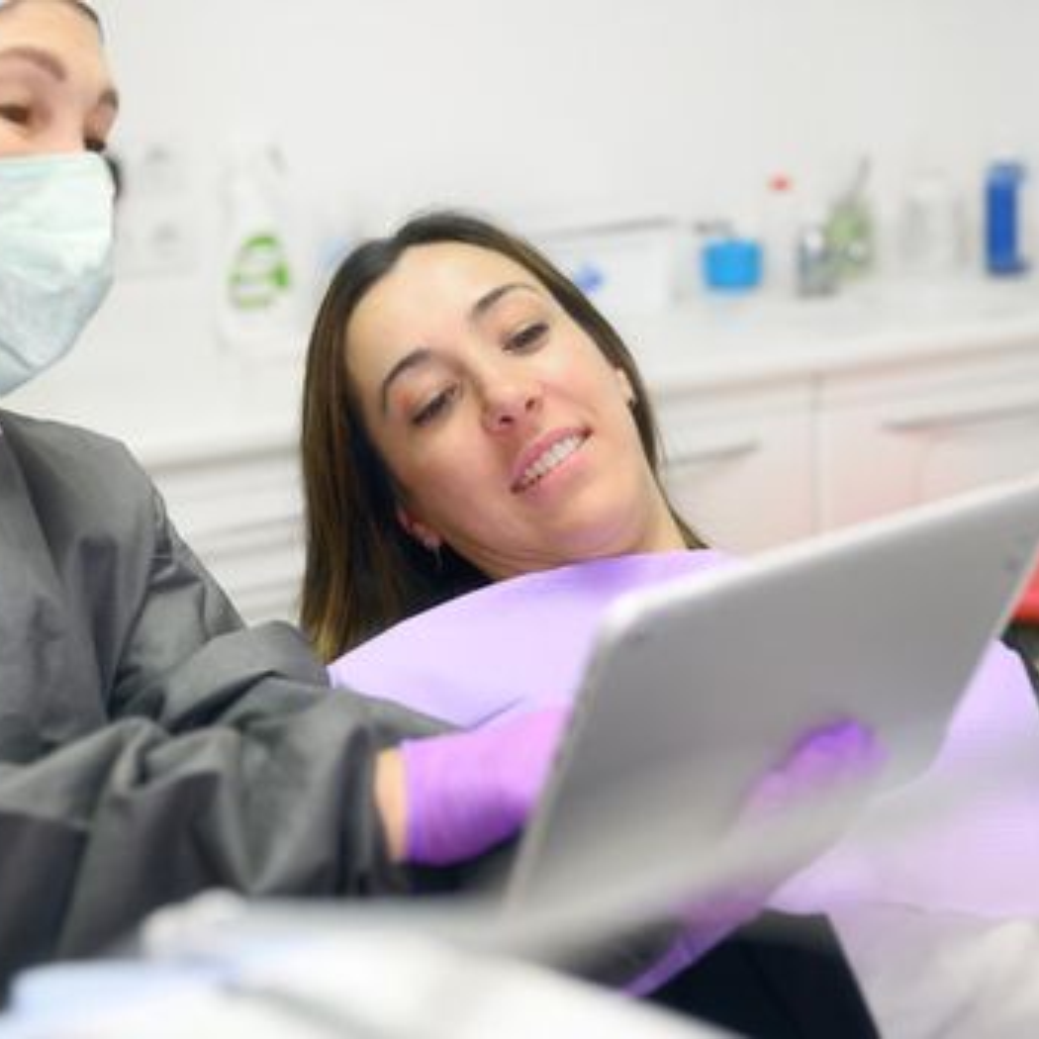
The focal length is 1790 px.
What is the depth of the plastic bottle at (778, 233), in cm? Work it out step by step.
Edges: (778, 171), (778, 292)
Real size ≈ 21.6 cm
Size in pixels = 292 − 171 = 121 px
Depth = focal length × real size ÷ size in pixels = 1790 × 21.6 ÷ 121 = 319.5 cm
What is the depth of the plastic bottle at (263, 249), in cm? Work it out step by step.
Edges: (259, 140), (258, 358)
Real size ≈ 33.8 cm
Size in pixels = √((259 − 258)² + (358 − 140)²) = 218 px
Depth = focal length × real size ÷ size in pixels = 1790 × 33.8 ÷ 218 = 277.5 cm
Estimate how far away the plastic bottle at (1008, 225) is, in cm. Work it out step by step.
Edges: (1002, 159), (1005, 276)
Real size ≈ 20.9 cm
Size in pixels = √((1005 − 1002)² + (276 − 159)²) = 117 px
Depth = focal length × real size ÷ size in pixels = 1790 × 20.9 ÷ 117 = 319.8 cm
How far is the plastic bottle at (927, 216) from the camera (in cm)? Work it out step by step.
Edges: (930, 170), (930, 276)
Real size ≈ 19.2 cm
Size in pixels = 276 − 170 = 106 px
Depth = focal length × real size ÷ size in pixels = 1790 × 19.2 ÷ 106 = 324.2 cm
